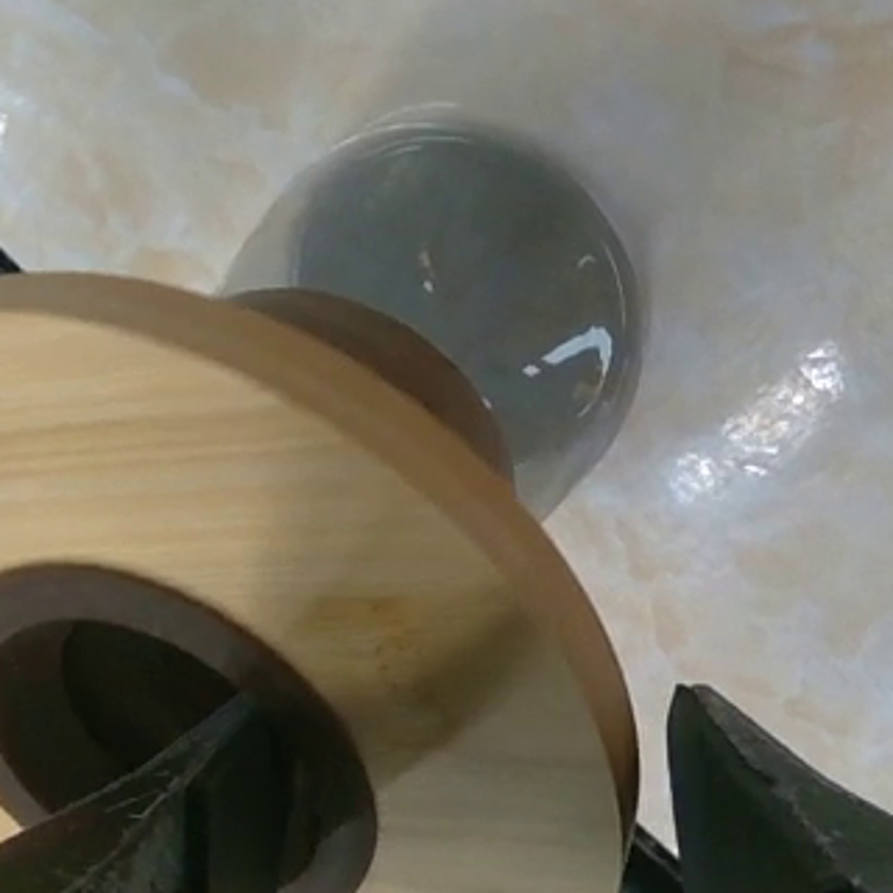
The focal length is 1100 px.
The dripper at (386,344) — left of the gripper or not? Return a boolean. true
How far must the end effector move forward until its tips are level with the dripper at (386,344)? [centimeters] 5
